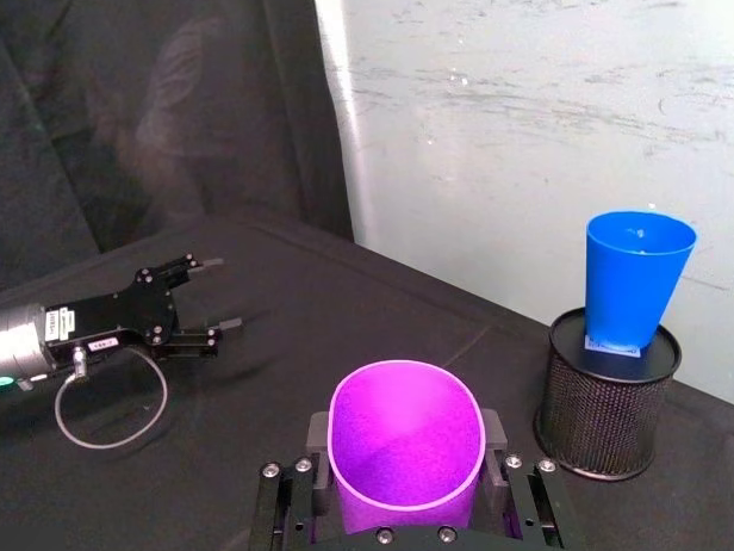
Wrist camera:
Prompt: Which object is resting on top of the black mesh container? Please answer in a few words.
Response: The blue cup.

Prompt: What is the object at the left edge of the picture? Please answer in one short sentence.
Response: It is a robotic gripper with two black fingers.

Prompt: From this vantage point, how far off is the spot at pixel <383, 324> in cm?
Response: ~52.9 centimeters

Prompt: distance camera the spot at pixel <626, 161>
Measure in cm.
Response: ~61.6 centimeters

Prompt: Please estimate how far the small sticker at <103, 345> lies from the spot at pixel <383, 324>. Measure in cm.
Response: ~27.6 centimeters

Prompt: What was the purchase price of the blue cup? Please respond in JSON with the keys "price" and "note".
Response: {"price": null, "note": "The purchase price cannot be determined from the photo."}

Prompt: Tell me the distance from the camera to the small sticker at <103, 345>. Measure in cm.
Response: ~38.2 centimeters

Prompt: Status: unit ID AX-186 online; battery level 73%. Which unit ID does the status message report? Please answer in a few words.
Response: AX-186

